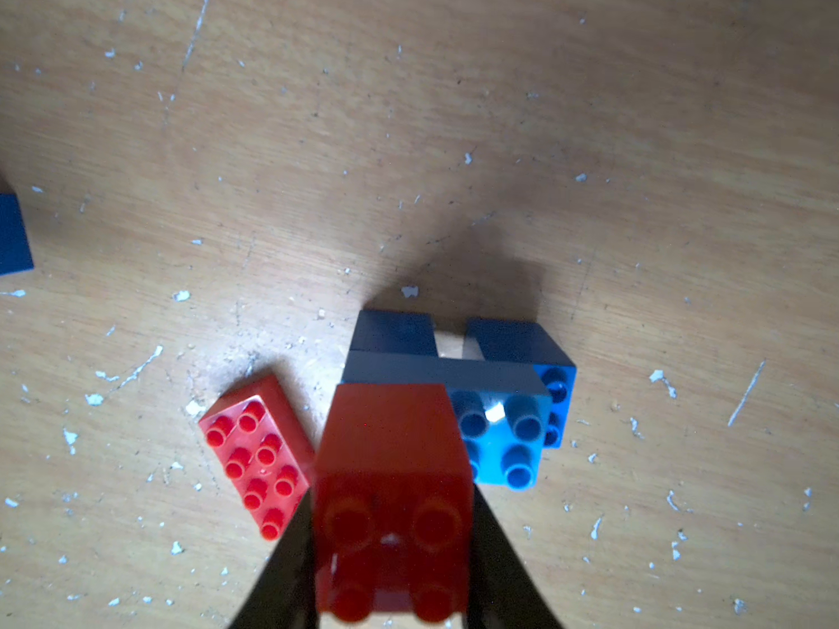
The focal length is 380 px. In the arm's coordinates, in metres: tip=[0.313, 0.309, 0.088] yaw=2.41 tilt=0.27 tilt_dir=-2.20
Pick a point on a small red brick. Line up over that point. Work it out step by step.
Small red brick: at (390, 468)
Going straight down, the gripper lands at: (381, 505)
Error right in the image ≈ 0.003 m
Error up in the image ≈ 0.025 m
Image right, in the arm's axes = (cos(yaw), sin(yaw)) = (cos(2.41), sin(2.41)) = (-0.744, 0.668)
Image up, in the arm's axes = (-sin(yaw), cos(yaw)) = (-0.668, -0.744)
Move = error right × image right + error up × image up = 0.003 × (-0.744, 0.668) + 0.025 × (-0.668, -0.744) = (-0.019, -0.017) m
New position = tip + move = (0.313, 0.309) + (-0.019, -0.017) = (0.294, 0.292) m
Length of the move = √((-0.019)² + (-0.017)²) = 0.025 m
Lined up already (within 0.02 m)? 0.025 ≥ 0.02, so no
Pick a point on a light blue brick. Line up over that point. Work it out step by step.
Light blue brick: at (504, 443)
Going straight down, the gripper lands at: (381, 505)
Error right in the image ≈ 0.036 m
Error up in the image ≈ 0.006 m
Image right, in the arm's axes = (cos(yaw), sin(yaw)) = (cos(2.41), sin(2.41)) = (-0.744, 0.668)
Image up, in the arm's axes = (-sin(yaw), cos(yaw)) = (-0.668, -0.744)
Move = error right × image right + error up × image up = 0.036 × (-0.744, 0.668) + 0.006 × (-0.668, -0.744) = (-0.031, 0.020) m
New position = tip + move = (0.313, 0.309) + (-0.031, 0.020) = (0.282, 0.329) m
Length of the move = √((-0.031)² + 0.020²) = 0.037 m
Lined up already (within 0.02 m)? 0.037 ≥ 0.02, so no
